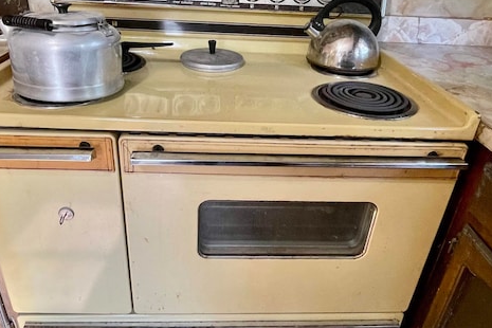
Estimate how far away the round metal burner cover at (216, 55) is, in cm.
112.6
